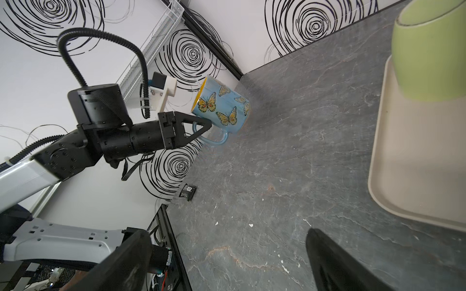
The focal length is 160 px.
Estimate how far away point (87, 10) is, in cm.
58.5
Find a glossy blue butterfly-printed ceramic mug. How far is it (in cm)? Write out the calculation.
Pixel: (220, 105)
Edge pixels: (194, 100), (239, 129)
Span in the image = √((239 − 194)² + (129 − 100)²) = 54 px
Physical span ≈ 11.1 cm
Depth = focal length × physical span ÷ span in the image = 160 × 11.1 ÷ 54 = 32.9 cm
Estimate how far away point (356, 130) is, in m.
0.272
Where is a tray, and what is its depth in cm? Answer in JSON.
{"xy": [416, 183], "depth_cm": 18.8}
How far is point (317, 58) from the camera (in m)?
0.447
